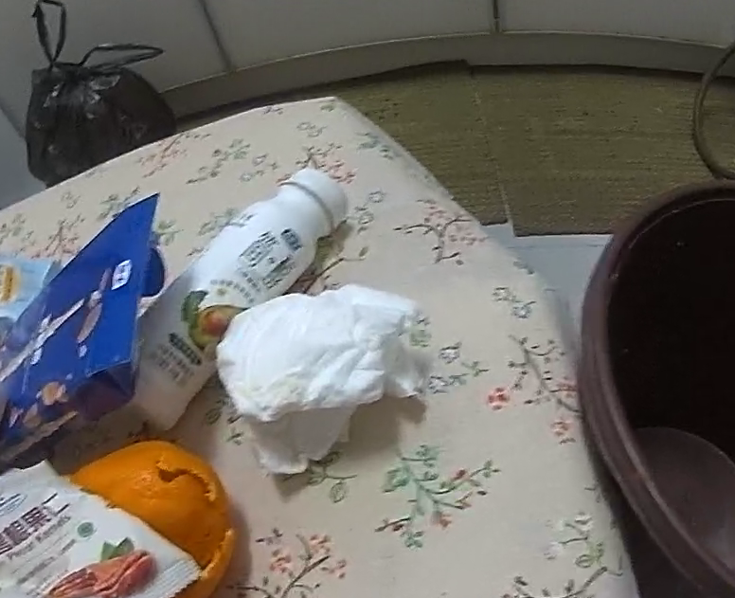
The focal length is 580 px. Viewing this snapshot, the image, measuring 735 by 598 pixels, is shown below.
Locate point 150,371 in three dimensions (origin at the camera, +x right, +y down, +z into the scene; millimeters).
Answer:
(-101, 30, 258)

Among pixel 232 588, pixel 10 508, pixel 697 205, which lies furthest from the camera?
pixel 697 205

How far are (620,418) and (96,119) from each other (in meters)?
0.735

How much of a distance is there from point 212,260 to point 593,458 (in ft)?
0.676

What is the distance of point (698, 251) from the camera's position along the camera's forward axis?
32.0cm

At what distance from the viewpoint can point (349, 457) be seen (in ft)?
0.855

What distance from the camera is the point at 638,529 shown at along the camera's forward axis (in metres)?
0.229

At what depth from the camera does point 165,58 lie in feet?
2.717

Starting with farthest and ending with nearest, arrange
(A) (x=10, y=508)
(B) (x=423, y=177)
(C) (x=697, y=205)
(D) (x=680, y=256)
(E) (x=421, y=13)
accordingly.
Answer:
(E) (x=421, y=13) > (B) (x=423, y=177) > (D) (x=680, y=256) > (C) (x=697, y=205) > (A) (x=10, y=508)

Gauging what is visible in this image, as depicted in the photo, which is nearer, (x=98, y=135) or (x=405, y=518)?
(x=405, y=518)

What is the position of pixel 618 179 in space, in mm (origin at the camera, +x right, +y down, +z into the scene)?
(318, -173, 708)

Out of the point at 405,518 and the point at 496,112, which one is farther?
the point at 496,112

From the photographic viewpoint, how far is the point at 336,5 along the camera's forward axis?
78.8cm

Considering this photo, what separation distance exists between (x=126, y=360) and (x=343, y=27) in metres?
0.754

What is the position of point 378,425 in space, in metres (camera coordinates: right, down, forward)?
(0.005, 0.059, 0.268)

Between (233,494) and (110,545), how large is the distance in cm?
7.9

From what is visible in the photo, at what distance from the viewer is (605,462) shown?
22.2 cm

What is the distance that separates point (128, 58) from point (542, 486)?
0.749 metres

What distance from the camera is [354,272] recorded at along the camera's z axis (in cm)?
32.9

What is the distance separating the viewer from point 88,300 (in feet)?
0.790

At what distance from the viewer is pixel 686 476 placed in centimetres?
46.8

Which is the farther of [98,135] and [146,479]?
[98,135]

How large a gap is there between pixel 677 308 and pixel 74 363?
0.355 meters
